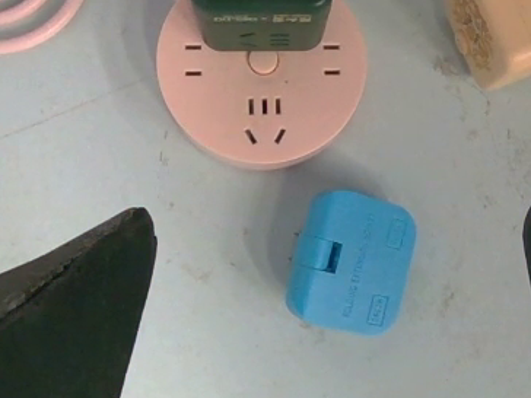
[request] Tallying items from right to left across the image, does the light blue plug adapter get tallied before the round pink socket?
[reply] yes
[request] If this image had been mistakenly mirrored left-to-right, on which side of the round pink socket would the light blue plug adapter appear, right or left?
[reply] left
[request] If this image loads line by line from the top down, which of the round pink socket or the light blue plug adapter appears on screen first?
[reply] the round pink socket
